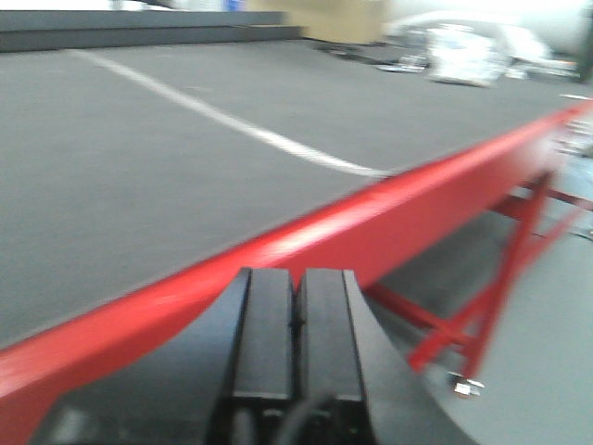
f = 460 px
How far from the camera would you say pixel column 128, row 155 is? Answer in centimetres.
50.7

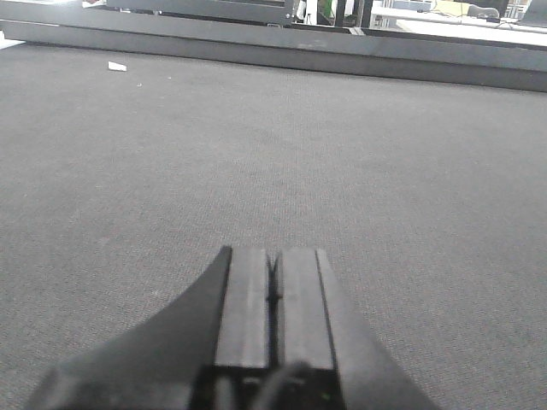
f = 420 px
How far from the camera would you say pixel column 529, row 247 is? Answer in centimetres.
36.6

